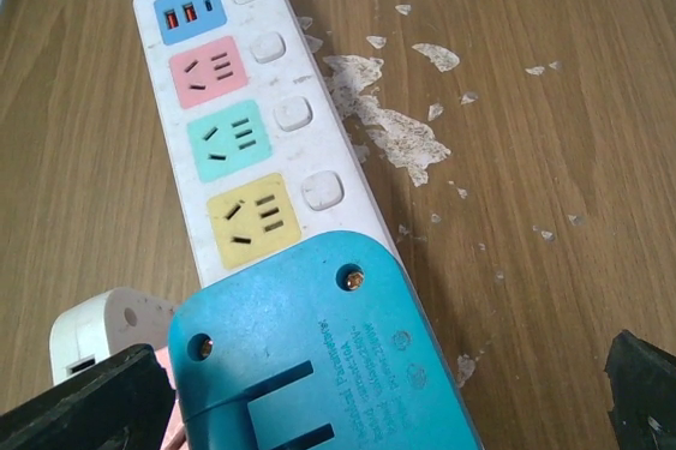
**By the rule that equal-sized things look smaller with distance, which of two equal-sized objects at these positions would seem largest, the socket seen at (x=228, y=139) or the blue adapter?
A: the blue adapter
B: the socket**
A: the blue adapter

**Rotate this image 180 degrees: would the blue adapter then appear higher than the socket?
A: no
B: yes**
B: yes

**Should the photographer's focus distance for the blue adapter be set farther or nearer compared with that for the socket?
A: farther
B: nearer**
B: nearer

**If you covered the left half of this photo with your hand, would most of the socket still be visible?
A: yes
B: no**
B: no

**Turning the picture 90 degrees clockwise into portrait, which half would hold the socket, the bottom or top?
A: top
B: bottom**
A: top

